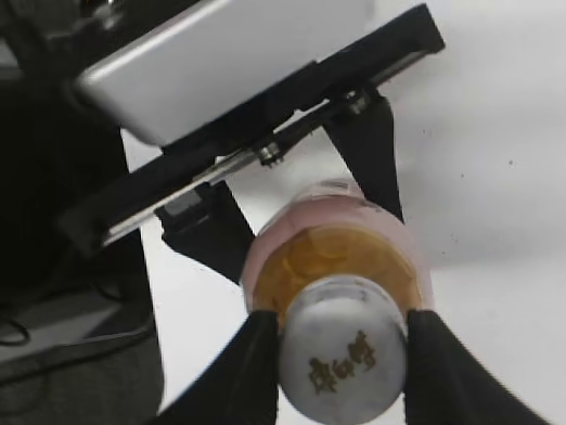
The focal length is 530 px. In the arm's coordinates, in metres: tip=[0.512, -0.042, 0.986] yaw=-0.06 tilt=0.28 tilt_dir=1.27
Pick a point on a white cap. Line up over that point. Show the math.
White cap: pixel (341, 363)
Where the gripper would land: (344, 351)
Error right in the image ≈ -0.002 m
Error up in the image ≈ 0.001 m
Image right, in the arm's axes = (cos(yaw), sin(yaw)) = (cos(-0.06), sin(-0.06)) = (0.998, -0.060)
Image up, in the arm's axes = (-sin(yaw), cos(yaw)) = (0.060, 0.998)
Move = error right · image right + error up · image up = -0.002 · (0.998, -0.060) + 0.001 · (0.060, 0.998) = (-0.002, 0.001) m
Target = tip + move = (0.512, -0.042) + (-0.002, 0.001) = (0.510, -0.041) m
Length of the move = √((-0.002)² + 0.001²) = 0.002 m
Lined up before the move (within 0.02 m)? 0.002 < 0.02, so yes
